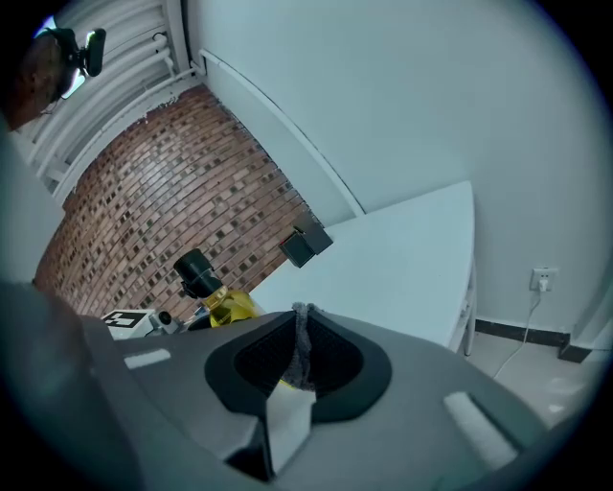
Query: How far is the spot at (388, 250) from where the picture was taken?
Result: Its depth is about 263 millimeters.
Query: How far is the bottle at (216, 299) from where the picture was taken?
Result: Its depth is about 126 millimeters.
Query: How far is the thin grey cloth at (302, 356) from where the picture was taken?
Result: Its depth is about 93 millimeters.
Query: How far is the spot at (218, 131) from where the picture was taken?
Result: Its depth is about 757 millimeters.
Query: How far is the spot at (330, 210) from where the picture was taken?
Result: Its depth is about 772 millimeters.
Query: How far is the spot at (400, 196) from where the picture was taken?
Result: Its depth is about 410 millimeters.
